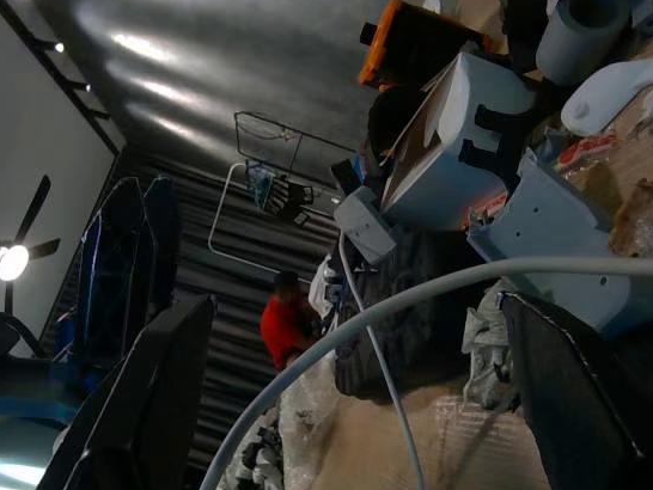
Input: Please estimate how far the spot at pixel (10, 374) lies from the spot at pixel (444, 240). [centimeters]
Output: Approximately 24.7 centimeters.
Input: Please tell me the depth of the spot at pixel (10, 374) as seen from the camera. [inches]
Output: Approximately 10.0 inches.
